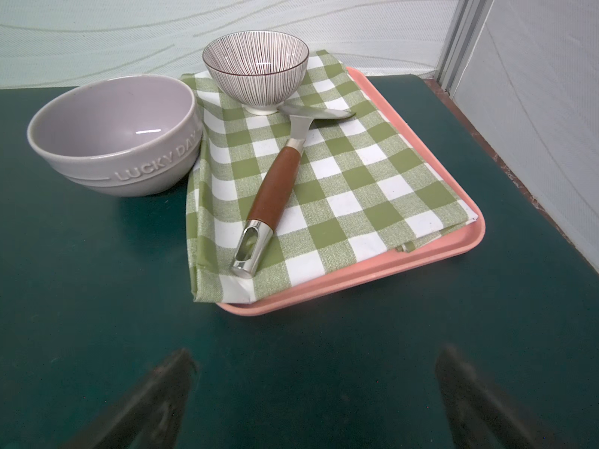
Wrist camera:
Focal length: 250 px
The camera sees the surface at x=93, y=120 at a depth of 23cm.
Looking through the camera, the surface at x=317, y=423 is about 14cm away.
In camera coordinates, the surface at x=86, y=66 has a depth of 36cm.
